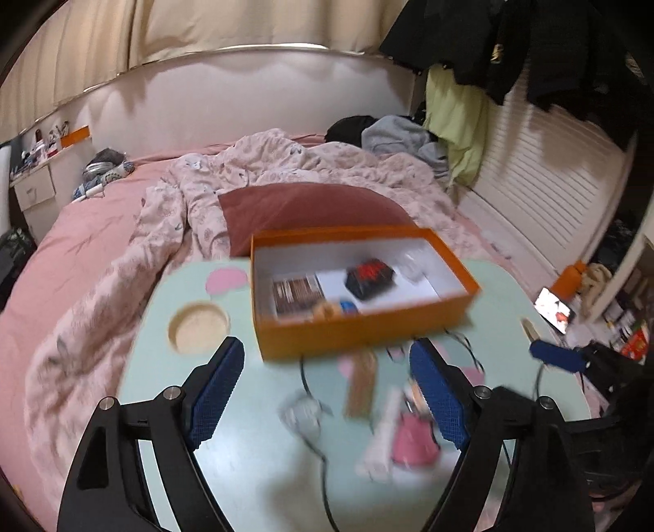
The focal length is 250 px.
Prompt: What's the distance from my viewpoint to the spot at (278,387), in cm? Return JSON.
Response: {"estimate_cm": 21.8}

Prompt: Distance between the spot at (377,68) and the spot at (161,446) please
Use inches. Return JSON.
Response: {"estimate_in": 58.8}

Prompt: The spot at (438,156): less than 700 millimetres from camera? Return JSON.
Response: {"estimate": false}

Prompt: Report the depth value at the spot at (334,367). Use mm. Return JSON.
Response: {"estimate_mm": 240}

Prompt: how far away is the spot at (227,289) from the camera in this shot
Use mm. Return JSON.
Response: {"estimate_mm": 305}

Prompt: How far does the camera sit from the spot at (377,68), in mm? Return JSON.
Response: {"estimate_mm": 975}

